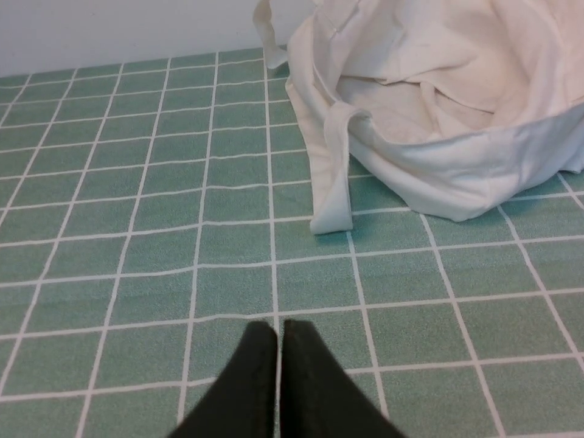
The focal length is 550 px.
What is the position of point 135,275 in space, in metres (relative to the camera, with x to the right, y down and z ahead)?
(-0.095, 0.034, 0.329)

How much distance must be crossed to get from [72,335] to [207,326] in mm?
75

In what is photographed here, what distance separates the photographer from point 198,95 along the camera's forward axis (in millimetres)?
496

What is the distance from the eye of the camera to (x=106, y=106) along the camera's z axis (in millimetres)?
492

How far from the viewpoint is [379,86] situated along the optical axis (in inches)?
18.79

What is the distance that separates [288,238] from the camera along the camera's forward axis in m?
0.34

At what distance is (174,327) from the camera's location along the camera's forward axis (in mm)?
297

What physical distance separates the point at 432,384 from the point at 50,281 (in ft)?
0.74

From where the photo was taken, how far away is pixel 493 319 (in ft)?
0.95

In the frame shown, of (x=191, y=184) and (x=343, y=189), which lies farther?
(x=191, y=184)

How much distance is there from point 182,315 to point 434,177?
166mm

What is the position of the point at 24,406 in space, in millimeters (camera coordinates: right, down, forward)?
(-132, 93, 266)

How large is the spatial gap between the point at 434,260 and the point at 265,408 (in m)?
0.26

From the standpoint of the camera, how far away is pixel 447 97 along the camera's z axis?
1.491ft

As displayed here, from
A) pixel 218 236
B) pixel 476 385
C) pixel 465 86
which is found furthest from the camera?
pixel 465 86

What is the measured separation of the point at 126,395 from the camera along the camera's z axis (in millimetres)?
267

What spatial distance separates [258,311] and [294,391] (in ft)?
0.69

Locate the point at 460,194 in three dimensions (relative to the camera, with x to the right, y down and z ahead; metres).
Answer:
(0.100, -0.014, 0.331)

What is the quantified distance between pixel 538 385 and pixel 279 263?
149mm

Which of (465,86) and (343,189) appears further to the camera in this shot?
(465,86)

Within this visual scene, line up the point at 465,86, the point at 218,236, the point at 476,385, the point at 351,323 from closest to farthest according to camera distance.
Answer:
the point at 476,385, the point at 351,323, the point at 218,236, the point at 465,86

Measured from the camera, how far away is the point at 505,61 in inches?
17.24

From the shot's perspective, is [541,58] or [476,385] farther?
[541,58]
